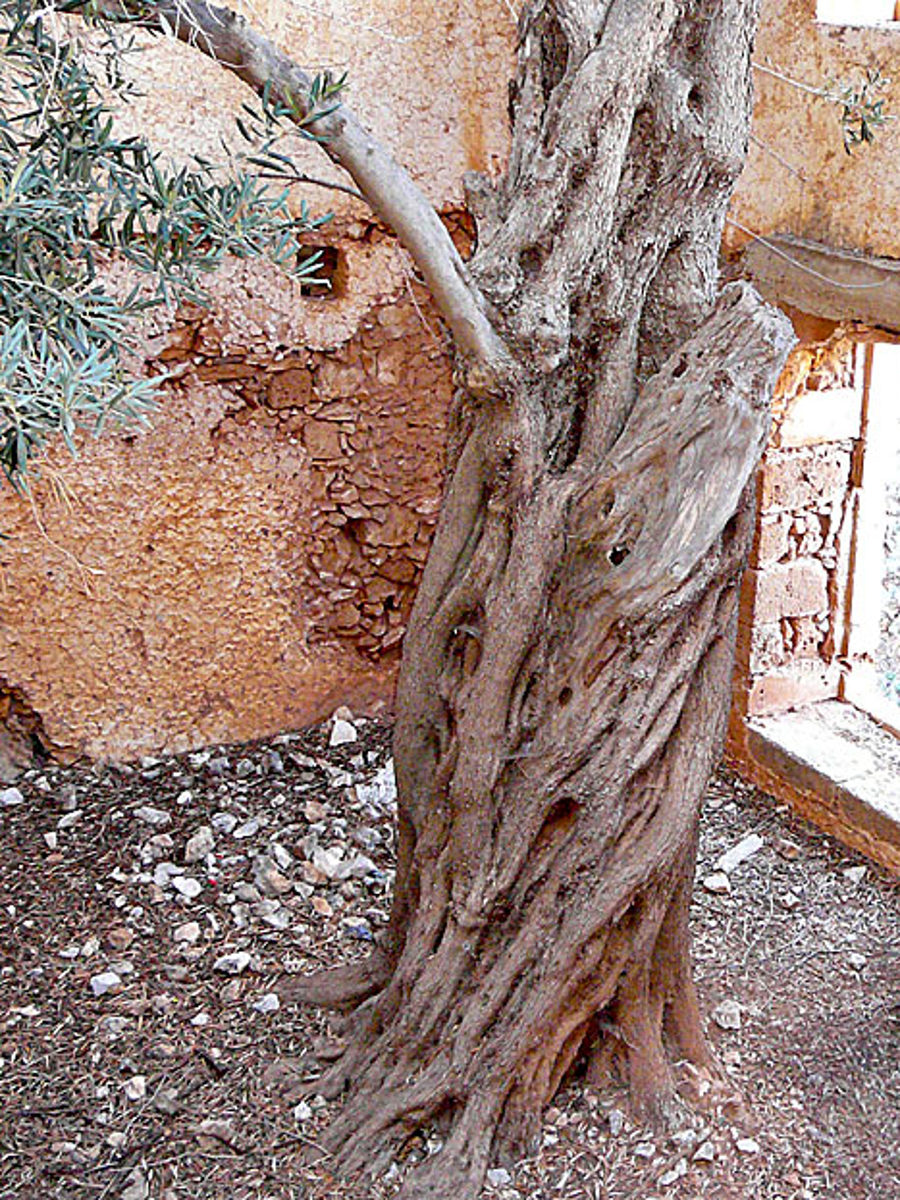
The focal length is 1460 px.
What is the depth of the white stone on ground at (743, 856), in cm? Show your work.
Endpoints: (719, 869), (761, 836)
Real size ≈ 19.8 cm
Size in pixels = sqrt((761 - 719)^2 + (869 - 836)^2) = 53 px
Depth = focal length * real size / size in pixels = 1460 * 19.8 / 53 = 545.4 cm
